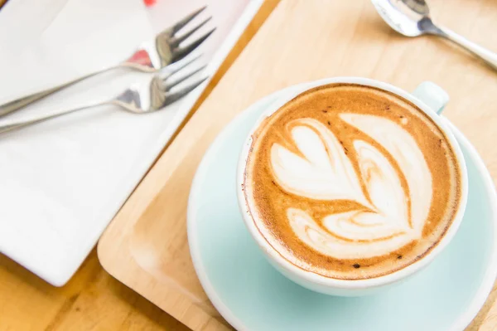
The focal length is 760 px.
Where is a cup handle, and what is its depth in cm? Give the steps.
Pixel: (431, 95)
Edges: (417, 85), (445, 105)
Span in pixels = √((445 − 417)² + (105 − 85)²) = 34 px
True span ≈ 1.5 cm
Distance = focal length × true span / span in pixels = 760 × 1.5 / 34 = 33.5 cm
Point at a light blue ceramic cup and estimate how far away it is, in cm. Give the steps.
Pixel: (368, 286)
Edges: (295, 281), (437, 87)
Span in pixels = √((437 − 295)² + (281 − 87)²) = 240 px
True span ≈ 9.8 cm
Distance = focal length × true span / span in pixels = 760 × 9.8 / 240 = 31.0 cm
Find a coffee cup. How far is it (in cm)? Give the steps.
Pixel: (368, 188)
Edges: (243, 216), (460, 152)
Span in pixels = √((460 − 243)² + (216 − 152)²) = 226 px
True span ≈ 9.7 cm
Distance = focal length × true span / span in pixels = 760 × 9.7 / 226 = 32.6 cm
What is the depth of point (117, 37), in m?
0.450
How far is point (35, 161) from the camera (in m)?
0.404
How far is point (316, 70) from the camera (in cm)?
40.8
